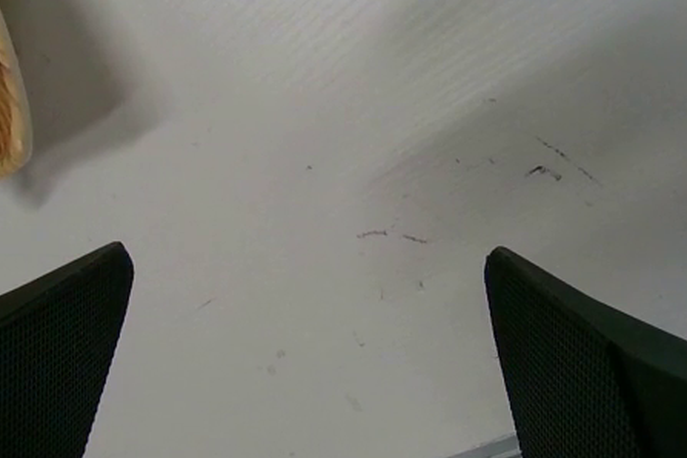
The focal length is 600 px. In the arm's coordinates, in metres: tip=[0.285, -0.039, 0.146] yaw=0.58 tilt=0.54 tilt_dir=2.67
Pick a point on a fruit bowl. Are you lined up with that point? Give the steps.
Fruit bowl: pixel (5, 149)
Going straight down, the gripper lands at: (406, 107)
Error right in the picture ≈ -0.175 m
Error up in the picture ≈ -0.021 m
Picture right, in the arm's axes = (cos(yaw), sin(yaw)) = (cos(0.58), sin(0.58)) = (0.836, 0.548)
Picture up, in the arm's axes = (-sin(yaw), cos(yaw)) = (-0.548, 0.836)
Move = error right × picture right + error up × picture up = -0.175 × (0.836, 0.548) + (-0.021) × (-0.548, 0.836) = (-0.135, -0.113) m
Goal = tip + move = (0.285, -0.039) + (-0.135, -0.113) = (0.150, -0.152) m
Distance to move = √((-0.135)² + (-0.113)²) = 0.176 m
Lined up (within 0.02 m)? 0.176 ≥ 0.02, so no
